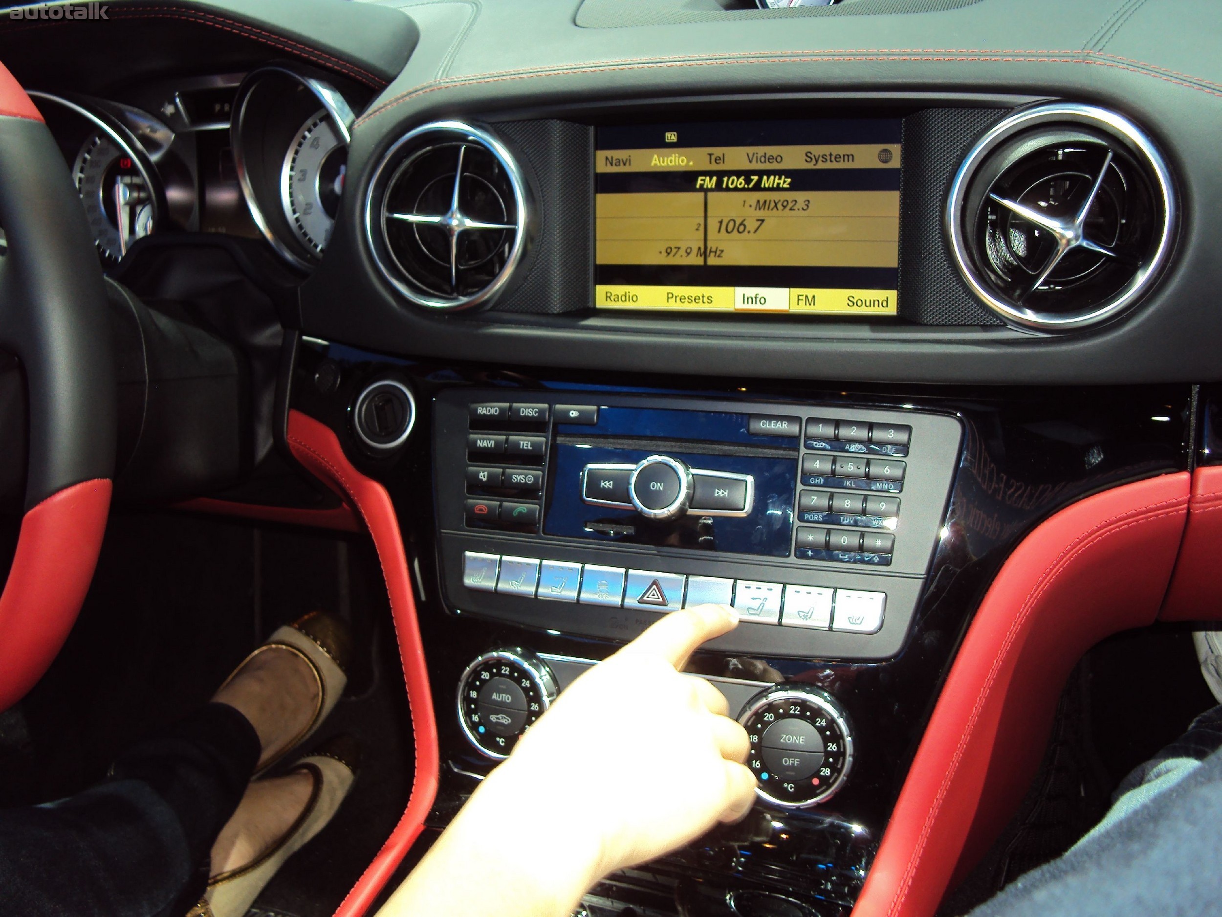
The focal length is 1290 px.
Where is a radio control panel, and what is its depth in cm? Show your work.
Location: (690, 515)
Endpoints: (438, 500), (940, 526)
Span in the image = sqrt((940 - 438)^2 + (526 - 500)^2) = 503 px
Real span ≈ 23.7 cm
Depth = focal length * real span / span in the image = 1290 * 23.7 / 503 = 60.8 cm
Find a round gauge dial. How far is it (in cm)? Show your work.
Location: (314, 180)
Endpoints: (308, 250), (320, 109)
Span in the image = sqrt((320 - 308)^2 + (250 - 109)^2) = 142 px
Real span ≈ 7.9 cm
Depth = focal length * real span / span in the image = 1290 * 7.9 / 142 = 71.8 cm
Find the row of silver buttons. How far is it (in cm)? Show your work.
Location: (676, 592)
Endpoints: (463, 570), (881, 614)
Span in the image = sqrt((881 - 463)^2 + (614 - 570)^2) = 420 px
Real span ≈ 19.7 cm
Depth = focal length * real span / span in the image = 1290 * 19.7 / 420 = 60.5 cm
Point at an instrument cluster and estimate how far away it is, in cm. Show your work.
Location: (211, 158)
Endpoints: (65, 158), (346, 158)
Span in the image = 346 - 65 = 281 px
Real span ≈ 16.2 cm
Depth = focal length * real span / span in the image = 1290 * 16.2 / 281 = 74.4 cm
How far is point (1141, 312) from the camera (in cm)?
54.1
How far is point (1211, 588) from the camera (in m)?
0.608
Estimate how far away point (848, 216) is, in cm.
58.2
